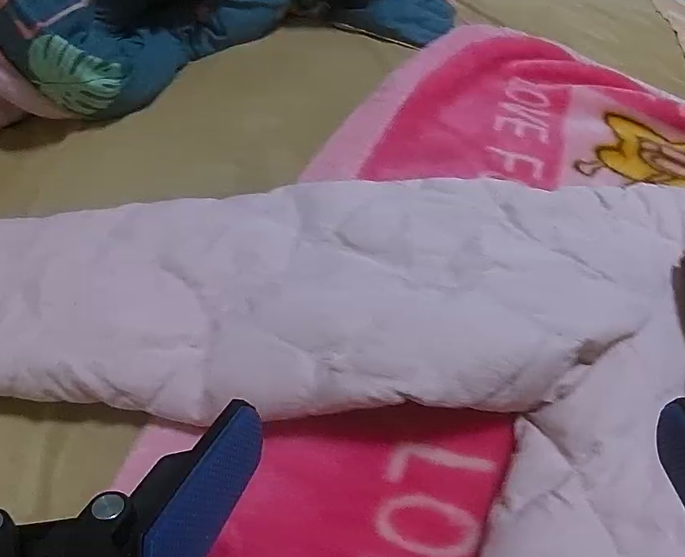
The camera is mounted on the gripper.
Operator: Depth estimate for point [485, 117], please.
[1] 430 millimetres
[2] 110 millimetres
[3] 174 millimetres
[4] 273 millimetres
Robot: [1] 430 millimetres
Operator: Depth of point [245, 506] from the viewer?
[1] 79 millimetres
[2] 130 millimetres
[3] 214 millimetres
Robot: [3] 214 millimetres
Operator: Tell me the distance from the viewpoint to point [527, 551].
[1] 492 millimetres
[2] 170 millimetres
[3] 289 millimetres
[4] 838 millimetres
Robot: [2] 170 millimetres
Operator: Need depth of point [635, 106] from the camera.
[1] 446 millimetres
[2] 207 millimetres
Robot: [1] 446 millimetres
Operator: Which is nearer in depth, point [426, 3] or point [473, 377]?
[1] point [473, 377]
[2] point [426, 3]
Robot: [1] point [473, 377]
